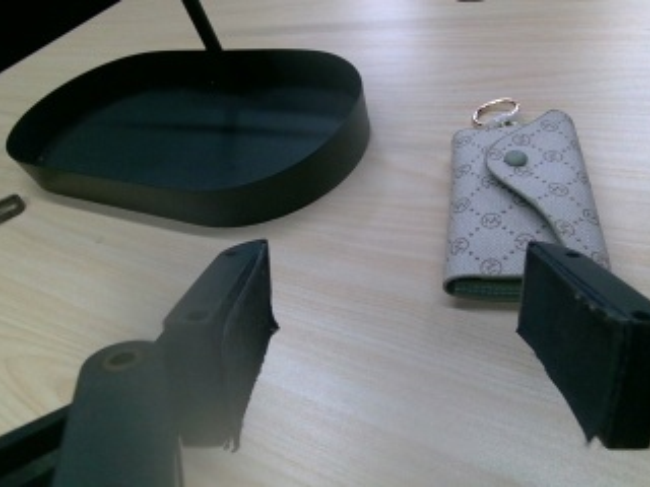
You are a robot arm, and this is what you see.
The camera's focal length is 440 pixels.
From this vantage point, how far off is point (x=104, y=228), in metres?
roughly 0.293 metres
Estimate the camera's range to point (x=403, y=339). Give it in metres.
roughly 0.186 metres
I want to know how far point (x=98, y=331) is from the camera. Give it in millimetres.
roughly 235 millimetres
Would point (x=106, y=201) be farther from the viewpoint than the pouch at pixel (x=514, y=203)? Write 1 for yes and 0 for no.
1
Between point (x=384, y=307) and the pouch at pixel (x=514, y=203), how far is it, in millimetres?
roughly 74 millimetres
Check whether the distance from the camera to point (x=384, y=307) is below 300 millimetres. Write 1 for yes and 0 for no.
1
